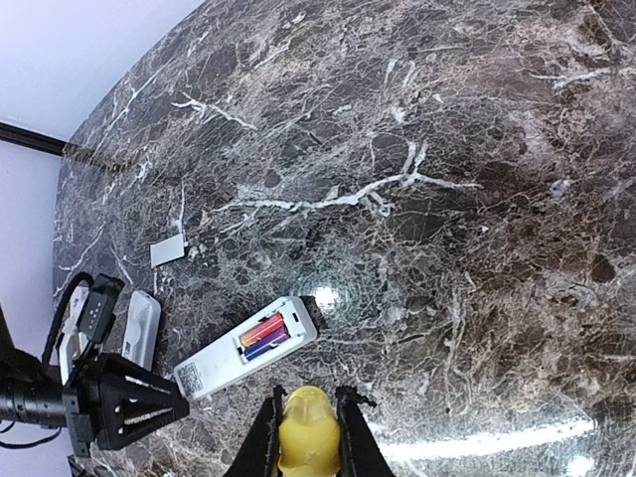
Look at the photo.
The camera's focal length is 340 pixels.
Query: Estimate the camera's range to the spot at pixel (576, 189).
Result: 6.2 inches
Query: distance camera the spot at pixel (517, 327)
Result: 6.6 inches
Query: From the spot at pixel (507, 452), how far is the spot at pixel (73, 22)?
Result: 28.9 inches
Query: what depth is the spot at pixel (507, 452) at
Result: 6.1 inches
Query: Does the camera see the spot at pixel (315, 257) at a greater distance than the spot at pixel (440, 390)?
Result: yes
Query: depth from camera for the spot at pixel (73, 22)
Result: 15.0 inches
